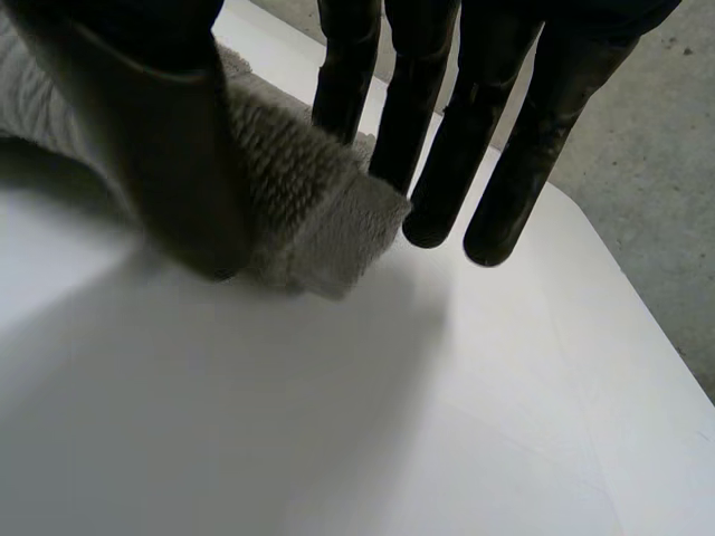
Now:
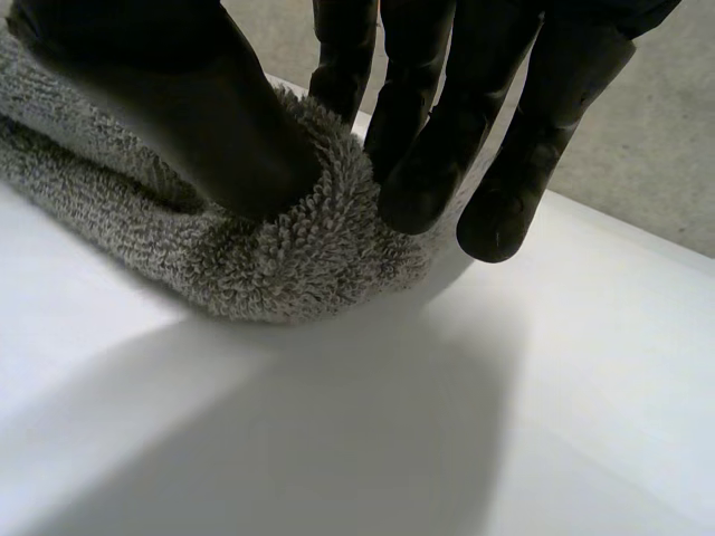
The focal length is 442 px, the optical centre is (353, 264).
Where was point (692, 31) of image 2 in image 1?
out of view
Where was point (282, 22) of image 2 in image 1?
out of view
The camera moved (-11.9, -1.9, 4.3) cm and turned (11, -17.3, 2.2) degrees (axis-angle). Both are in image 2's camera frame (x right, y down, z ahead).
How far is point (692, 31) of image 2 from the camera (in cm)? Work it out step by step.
Same point in image 1: out of view, so can't triangulate
Depth by eye ≈ 49.1 cm
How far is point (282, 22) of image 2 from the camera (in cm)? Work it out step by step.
Same point in image 1: out of view, so can't triangulate
Depth by eye ≈ 73.9 cm
